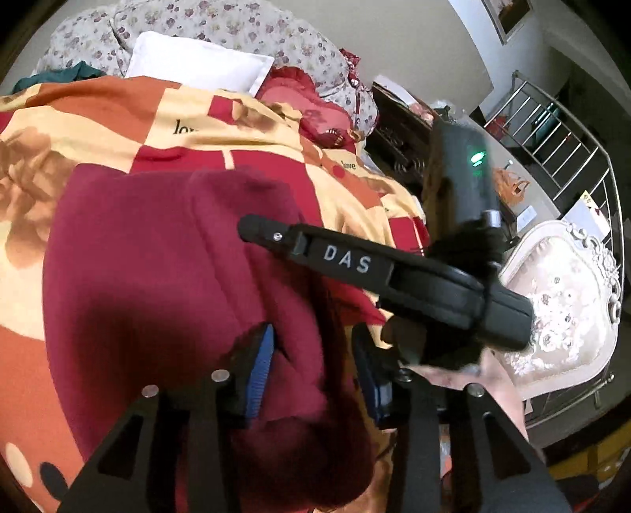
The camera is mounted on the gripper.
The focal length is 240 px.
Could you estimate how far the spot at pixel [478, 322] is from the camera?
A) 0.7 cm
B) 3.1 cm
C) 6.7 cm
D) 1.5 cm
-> C) 6.7 cm
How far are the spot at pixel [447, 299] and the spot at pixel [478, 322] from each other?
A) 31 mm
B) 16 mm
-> B) 16 mm
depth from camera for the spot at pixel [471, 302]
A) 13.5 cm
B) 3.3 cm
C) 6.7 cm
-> C) 6.7 cm
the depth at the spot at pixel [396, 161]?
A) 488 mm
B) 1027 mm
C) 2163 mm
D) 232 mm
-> B) 1027 mm
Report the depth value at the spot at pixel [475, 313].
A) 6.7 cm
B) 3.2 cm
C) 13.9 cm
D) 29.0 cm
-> A) 6.7 cm
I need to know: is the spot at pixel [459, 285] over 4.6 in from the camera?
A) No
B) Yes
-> A) No
